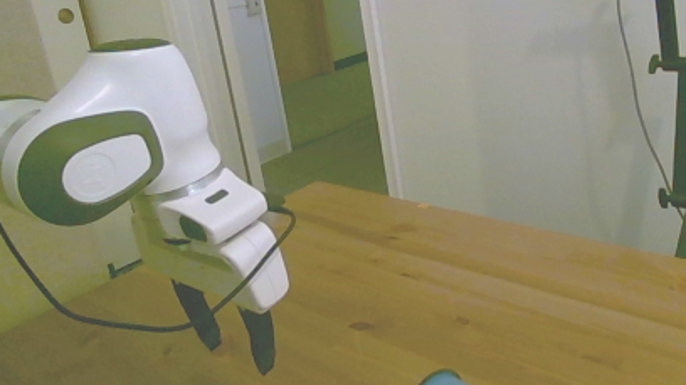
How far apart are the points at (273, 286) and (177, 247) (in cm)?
12.3
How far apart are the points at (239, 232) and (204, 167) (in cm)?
6.8
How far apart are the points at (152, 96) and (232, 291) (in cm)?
19.6
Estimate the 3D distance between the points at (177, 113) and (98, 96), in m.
0.07
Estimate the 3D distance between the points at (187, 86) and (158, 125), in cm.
4.4
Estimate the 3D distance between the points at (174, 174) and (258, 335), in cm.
18.5
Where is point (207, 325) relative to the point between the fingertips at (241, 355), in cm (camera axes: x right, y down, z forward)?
-4.0, -2.8, 1.2
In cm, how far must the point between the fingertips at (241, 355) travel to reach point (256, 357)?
5.6
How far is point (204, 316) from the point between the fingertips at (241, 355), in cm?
5.7
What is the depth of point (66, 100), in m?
0.53
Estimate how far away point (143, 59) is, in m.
0.56
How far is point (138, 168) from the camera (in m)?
0.54
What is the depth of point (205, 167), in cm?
60.5
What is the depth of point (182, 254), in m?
0.65
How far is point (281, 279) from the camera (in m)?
0.61
